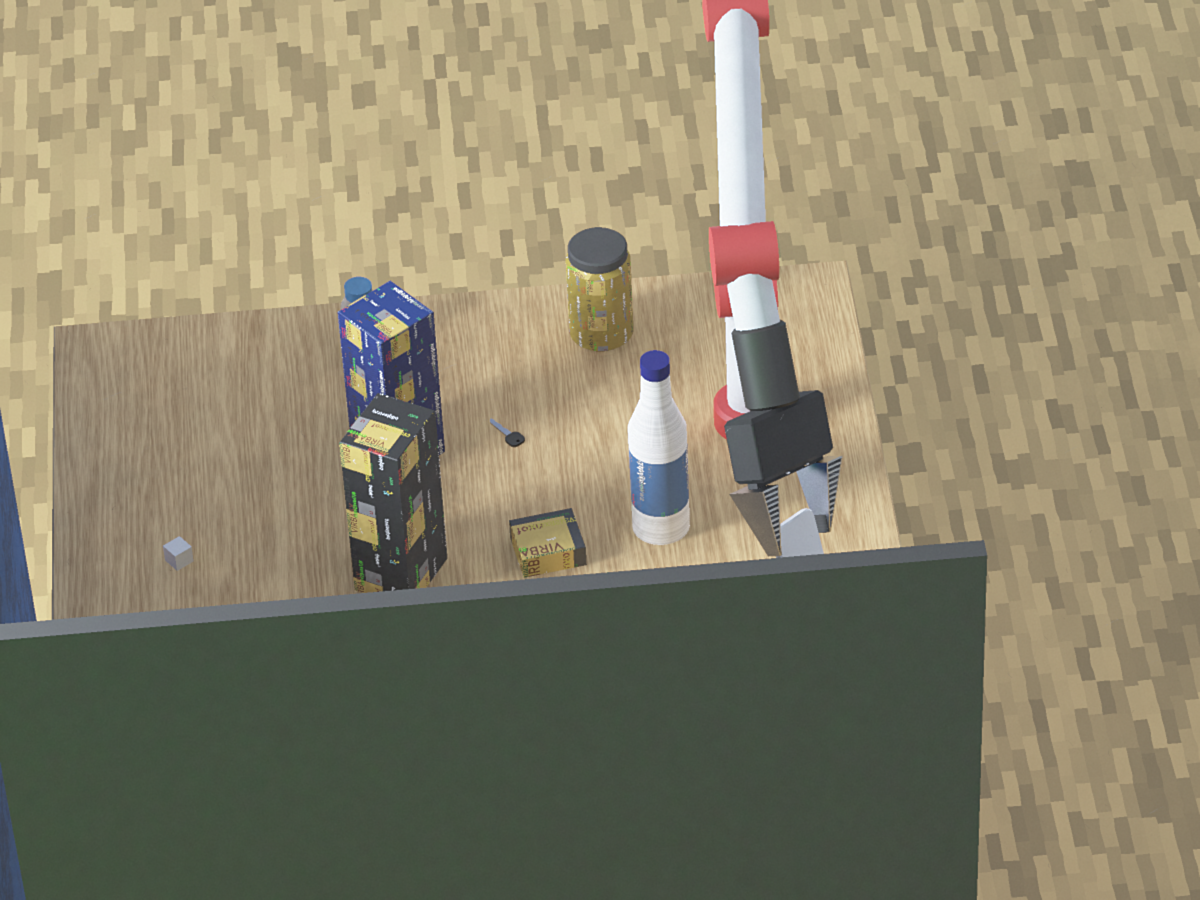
Prompt: Work out whether the cube near (178,553) or the point at (767,211) is the more distant one.
Response: the point at (767,211)

Prompt: Work out whether the point at (1162,521) or the bottle near (658,457) is the more distant one.
Response: the point at (1162,521)

Prompt: Give the depth of the key near (510,436) relative to the camera.
Response: 484 centimeters

Prompt: What's the camera depth reading for the box near (547,542)?
Response: 469 centimeters

Prompt: What's the z-distance of the point at (341,446) from the camera?
Response: 454 centimeters

